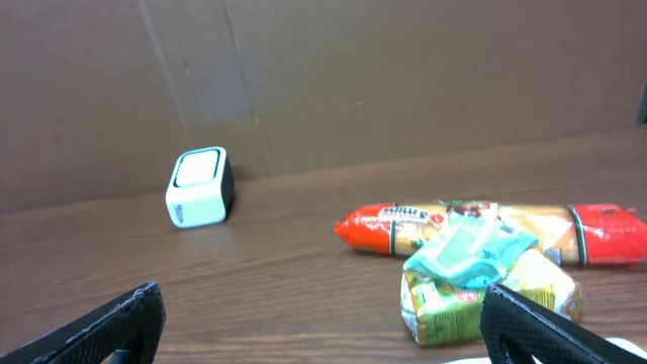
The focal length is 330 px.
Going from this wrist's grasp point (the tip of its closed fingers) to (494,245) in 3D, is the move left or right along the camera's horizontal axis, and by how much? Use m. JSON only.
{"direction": "right", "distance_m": 0.148}

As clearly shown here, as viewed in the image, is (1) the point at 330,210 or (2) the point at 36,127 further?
(2) the point at 36,127

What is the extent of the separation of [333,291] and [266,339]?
8.3cm

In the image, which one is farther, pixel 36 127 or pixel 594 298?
pixel 36 127

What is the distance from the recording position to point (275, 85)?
58.9 centimetres

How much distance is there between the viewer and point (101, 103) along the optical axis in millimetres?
626

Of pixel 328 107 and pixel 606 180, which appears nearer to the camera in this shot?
pixel 606 180

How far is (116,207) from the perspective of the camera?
2.154 feet

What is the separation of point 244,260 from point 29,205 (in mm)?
643

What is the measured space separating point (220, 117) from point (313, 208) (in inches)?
10.43

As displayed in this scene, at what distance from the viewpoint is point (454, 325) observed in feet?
0.85

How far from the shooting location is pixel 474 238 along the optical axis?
0.28 meters

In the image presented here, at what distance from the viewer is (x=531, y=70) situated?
0.55 meters

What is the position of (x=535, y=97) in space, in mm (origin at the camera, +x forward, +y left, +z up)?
(563, -372, 144)

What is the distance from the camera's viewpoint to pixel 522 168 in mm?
510

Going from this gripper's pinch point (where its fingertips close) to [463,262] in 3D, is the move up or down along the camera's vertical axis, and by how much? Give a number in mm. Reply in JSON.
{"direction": "down", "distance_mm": 32}

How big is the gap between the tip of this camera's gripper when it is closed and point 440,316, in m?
0.20

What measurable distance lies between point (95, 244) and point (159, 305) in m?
0.56

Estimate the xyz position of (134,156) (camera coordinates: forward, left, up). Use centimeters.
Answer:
(66.9, 38.1, 5.0)

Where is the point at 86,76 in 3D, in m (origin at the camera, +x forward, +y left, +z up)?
(0.605, 0.436, 0.194)

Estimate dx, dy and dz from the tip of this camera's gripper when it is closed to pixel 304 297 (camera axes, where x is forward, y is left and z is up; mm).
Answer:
(253, 17, -90)

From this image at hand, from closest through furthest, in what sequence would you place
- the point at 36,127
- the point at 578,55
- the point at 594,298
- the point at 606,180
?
the point at 594,298
the point at 606,180
the point at 578,55
the point at 36,127

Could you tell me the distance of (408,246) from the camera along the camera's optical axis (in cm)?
35.9

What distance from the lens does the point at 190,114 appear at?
624mm

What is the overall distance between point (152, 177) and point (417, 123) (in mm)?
547

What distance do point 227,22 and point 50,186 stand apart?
545 millimetres

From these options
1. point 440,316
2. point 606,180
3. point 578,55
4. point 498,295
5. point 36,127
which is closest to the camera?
point 498,295
